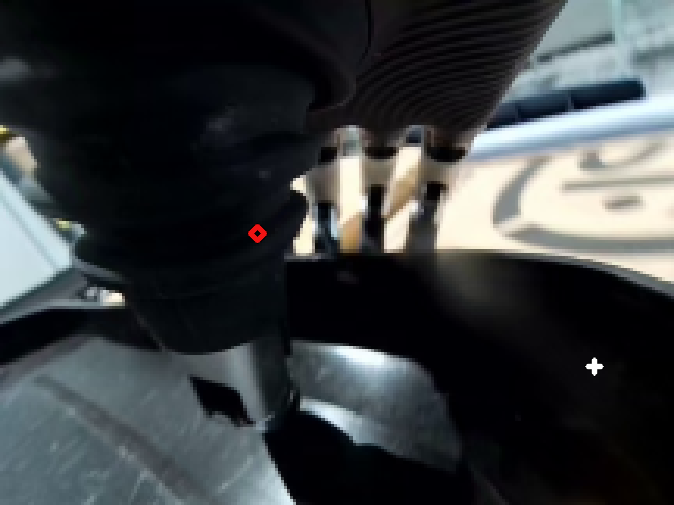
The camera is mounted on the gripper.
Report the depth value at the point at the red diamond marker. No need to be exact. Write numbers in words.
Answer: six centimetres
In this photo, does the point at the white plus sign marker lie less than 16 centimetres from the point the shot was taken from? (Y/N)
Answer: Y
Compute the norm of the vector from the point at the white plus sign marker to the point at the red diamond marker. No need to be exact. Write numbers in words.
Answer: eight centimetres
